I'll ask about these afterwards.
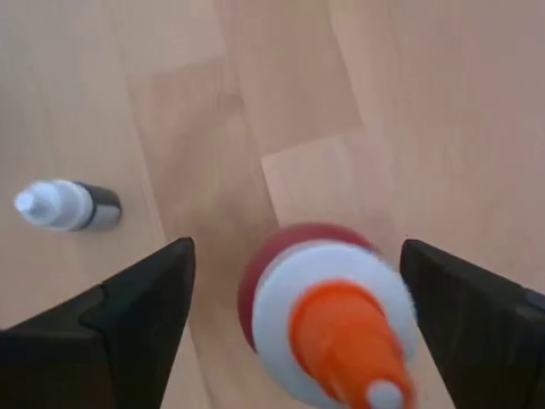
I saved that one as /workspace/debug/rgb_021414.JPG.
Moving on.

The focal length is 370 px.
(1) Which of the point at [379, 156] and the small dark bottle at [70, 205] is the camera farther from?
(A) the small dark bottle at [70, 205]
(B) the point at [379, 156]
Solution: (B) the point at [379, 156]
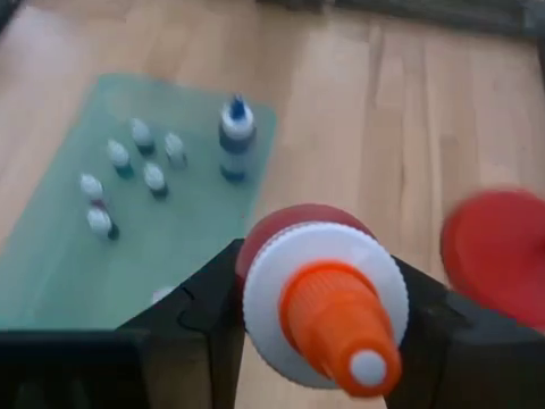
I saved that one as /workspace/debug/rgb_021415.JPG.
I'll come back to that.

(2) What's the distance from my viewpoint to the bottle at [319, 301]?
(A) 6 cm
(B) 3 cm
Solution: (A) 6 cm
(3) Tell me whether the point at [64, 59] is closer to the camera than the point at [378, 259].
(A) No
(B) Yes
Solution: (A) No
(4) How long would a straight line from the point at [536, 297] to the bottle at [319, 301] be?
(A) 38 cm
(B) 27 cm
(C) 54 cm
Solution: (A) 38 cm
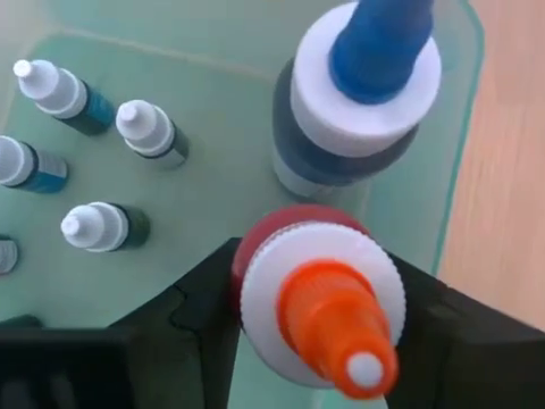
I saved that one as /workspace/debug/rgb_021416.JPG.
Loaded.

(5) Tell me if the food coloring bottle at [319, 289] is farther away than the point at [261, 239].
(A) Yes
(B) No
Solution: (B) No
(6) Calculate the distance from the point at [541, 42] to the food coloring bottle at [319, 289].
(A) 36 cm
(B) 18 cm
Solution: (B) 18 cm
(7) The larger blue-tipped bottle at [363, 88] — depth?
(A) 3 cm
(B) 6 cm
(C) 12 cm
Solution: (B) 6 cm
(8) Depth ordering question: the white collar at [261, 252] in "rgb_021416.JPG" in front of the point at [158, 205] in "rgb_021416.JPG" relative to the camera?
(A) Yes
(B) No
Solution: (A) Yes
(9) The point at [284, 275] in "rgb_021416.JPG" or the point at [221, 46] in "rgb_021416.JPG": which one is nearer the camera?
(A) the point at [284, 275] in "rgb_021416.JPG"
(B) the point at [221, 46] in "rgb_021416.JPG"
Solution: (A) the point at [284, 275] in "rgb_021416.JPG"
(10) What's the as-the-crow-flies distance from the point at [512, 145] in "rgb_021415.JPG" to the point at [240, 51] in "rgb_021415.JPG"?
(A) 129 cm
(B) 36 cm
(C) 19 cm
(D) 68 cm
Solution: (B) 36 cm
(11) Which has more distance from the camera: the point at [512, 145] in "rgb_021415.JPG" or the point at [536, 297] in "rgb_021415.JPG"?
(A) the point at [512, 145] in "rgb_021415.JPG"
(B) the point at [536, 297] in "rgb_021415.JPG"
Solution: (A) the point at [512, 145] in "rgb_021415.JPG"
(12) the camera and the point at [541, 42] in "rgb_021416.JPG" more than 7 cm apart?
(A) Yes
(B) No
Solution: (A) Yes
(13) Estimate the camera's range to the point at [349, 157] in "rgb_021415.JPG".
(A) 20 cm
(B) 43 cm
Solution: (B) 43 cm
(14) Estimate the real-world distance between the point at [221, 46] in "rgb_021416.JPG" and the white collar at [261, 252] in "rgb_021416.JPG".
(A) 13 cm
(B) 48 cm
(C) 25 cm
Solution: (A) 13 cm
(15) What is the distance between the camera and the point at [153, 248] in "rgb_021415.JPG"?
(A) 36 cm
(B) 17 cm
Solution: (A) 36 cm
